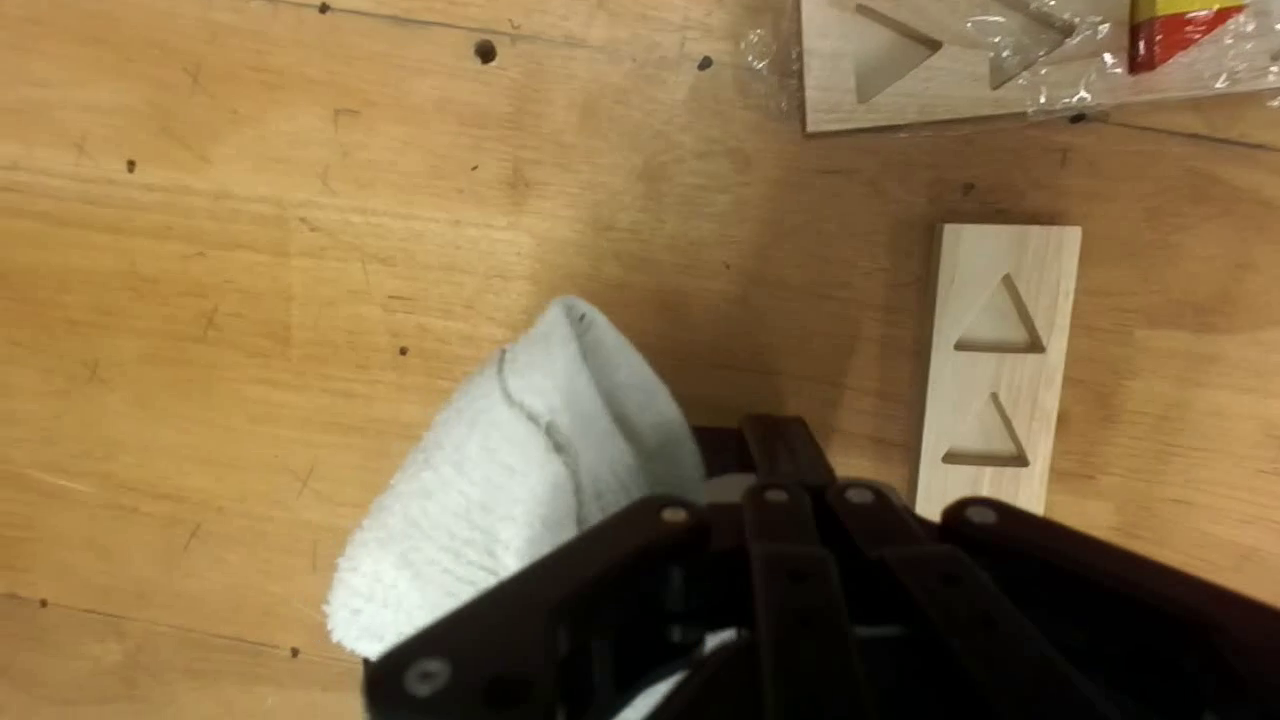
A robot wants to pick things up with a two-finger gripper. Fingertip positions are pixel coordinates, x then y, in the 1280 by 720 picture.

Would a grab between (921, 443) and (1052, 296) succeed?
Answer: No

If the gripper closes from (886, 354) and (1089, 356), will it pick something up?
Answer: Yes

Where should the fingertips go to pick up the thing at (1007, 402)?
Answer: [[893, 365], [1078, 369]]

